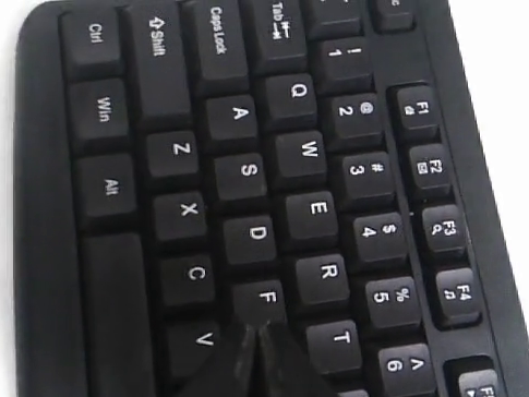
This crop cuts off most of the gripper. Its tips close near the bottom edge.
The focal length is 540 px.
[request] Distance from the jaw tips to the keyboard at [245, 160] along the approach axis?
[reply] ~5.6 centimeters.
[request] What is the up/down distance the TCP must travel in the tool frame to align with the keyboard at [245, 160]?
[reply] 4.0 centimeters up.
